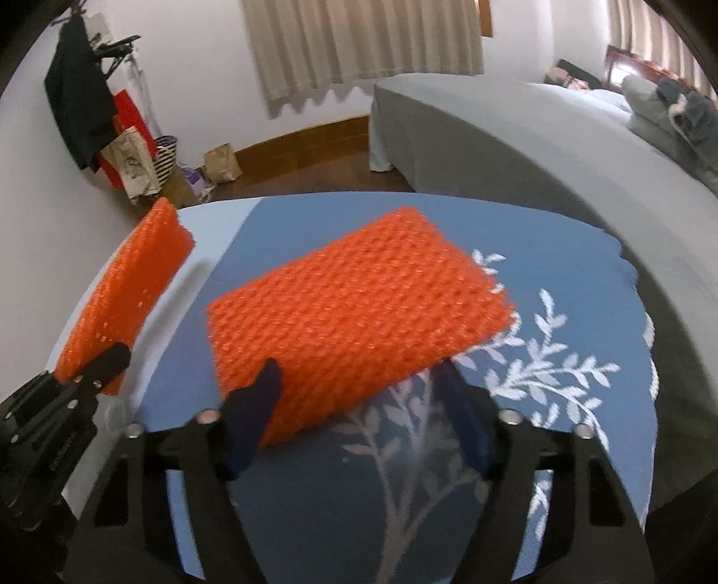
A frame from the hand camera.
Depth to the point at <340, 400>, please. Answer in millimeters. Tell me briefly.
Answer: Depth: 113 millimetres.
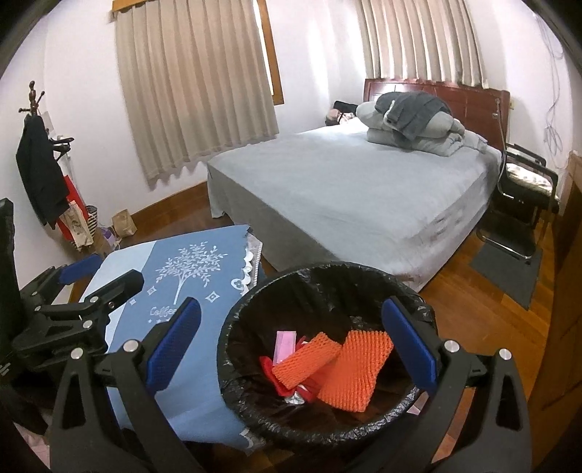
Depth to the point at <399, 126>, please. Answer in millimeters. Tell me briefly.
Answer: Depth: 1119 millimetres.
